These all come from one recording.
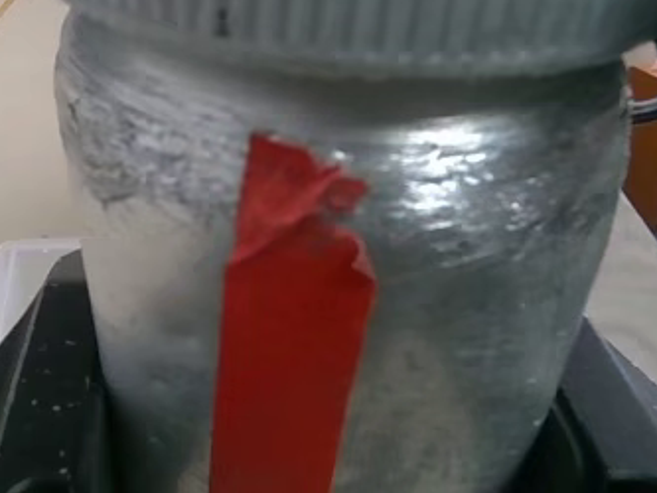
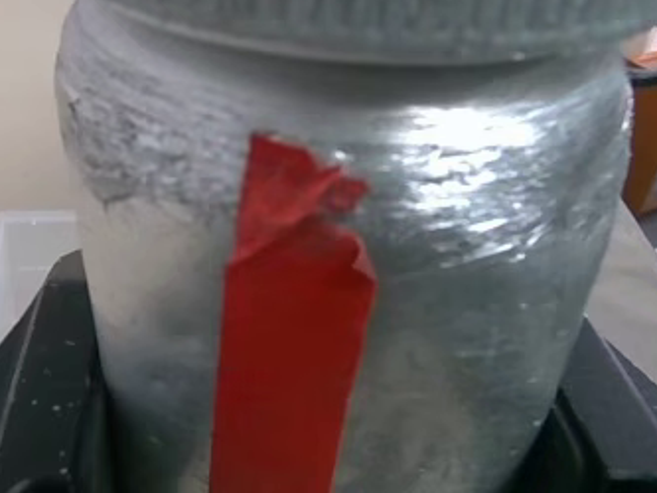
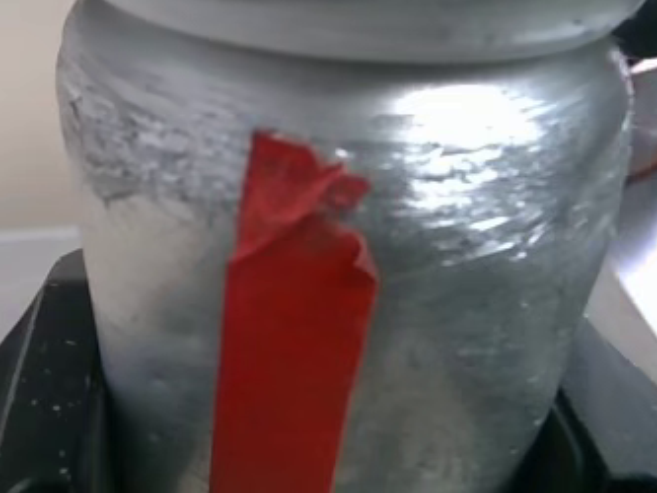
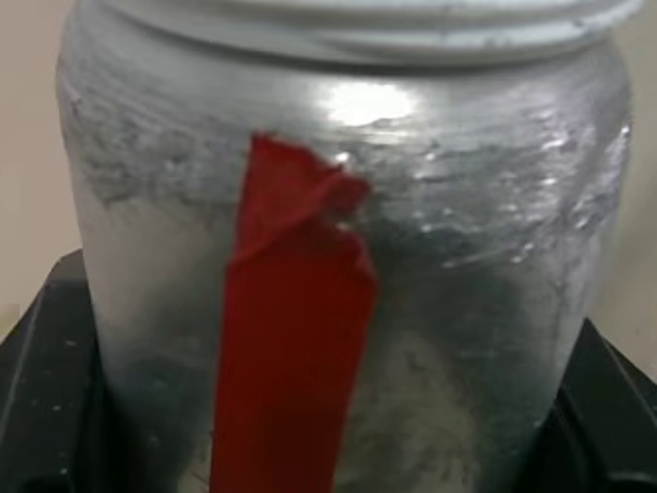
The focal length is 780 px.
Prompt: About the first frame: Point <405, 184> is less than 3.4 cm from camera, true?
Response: No.

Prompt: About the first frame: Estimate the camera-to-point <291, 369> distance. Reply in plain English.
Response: Point <291, 369> sits 5.7 cm from the camera.

